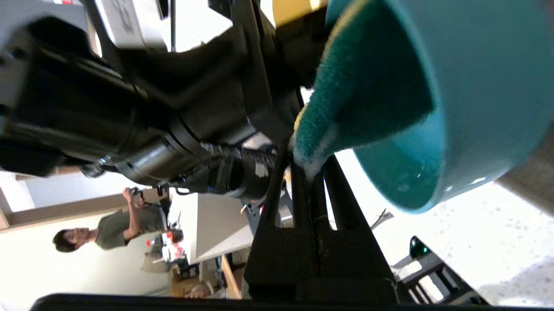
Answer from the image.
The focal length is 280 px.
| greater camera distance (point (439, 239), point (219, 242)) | Point (219, 242). |
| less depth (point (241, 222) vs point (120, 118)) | Point (120, 118). |
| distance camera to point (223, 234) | 1.70 m. |
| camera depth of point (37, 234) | 2.91 m. |
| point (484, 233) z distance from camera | 0.24 m. |
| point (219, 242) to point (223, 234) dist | 0.05 m. |
